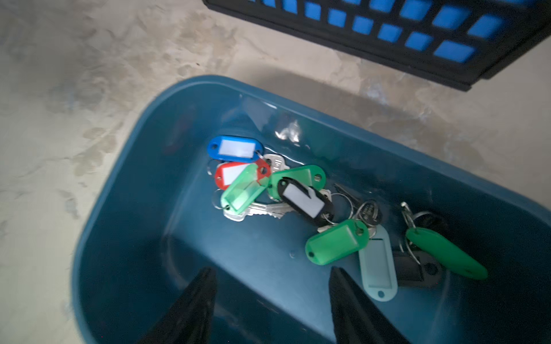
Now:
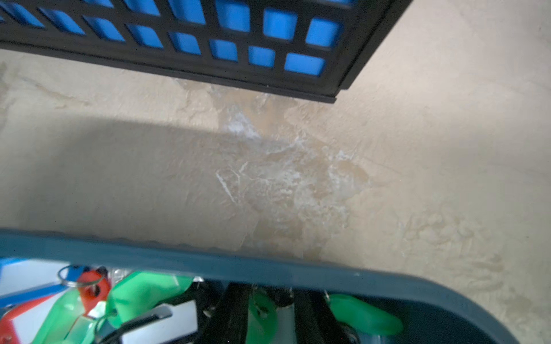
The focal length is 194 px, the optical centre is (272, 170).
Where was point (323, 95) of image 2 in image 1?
[459, 81]
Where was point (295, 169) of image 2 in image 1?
[413, 136]
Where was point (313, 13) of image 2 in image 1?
[487, 10]
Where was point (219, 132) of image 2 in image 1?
[358, 95]
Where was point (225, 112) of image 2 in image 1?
[367, 81]
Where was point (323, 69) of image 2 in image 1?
[471, 58]
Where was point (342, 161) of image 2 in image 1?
[460, 141]
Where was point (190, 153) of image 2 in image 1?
[334, 105]
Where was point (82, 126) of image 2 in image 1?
[270, 73]
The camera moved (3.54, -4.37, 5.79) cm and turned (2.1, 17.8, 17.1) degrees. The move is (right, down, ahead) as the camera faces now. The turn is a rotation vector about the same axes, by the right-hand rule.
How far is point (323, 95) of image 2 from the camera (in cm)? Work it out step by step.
In image 1: (459, 81)
Lens distortion: small, but non-square pixels can throw off triangulation
Depth by eye ≈ 13.1 cm
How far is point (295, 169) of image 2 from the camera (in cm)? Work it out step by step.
In image 1: (413, 136)
Lens distortion: small
Corrected for the turn = (413, 136) rotated by (-2.1, -17.8, -17.1) degrees = (324, 122)
Shift in y = 122 − 169 = -47 px
Pixels from centre = 122 − 170 = -48 px
Depth = (focal length × move down − pixels from centre × move ahead) ÷ shift = (194 × (-4.37) − (-48) × 5.79) ÷ (-47) = (-847.78 − (-277.92)) ÷ (-47) = -569.86 ÷ (-47) = 12.1 cm
